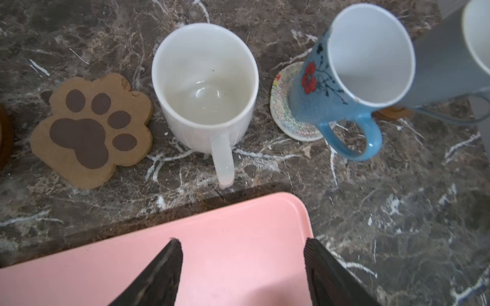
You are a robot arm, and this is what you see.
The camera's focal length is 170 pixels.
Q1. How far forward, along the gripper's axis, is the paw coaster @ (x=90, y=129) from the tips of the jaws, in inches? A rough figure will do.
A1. About 5 in along the axis.

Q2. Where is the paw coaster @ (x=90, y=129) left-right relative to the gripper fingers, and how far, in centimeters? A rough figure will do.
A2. 17 cm left, approximately.

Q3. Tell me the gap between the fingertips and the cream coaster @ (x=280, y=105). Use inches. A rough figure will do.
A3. Around 7 in, I'd say.

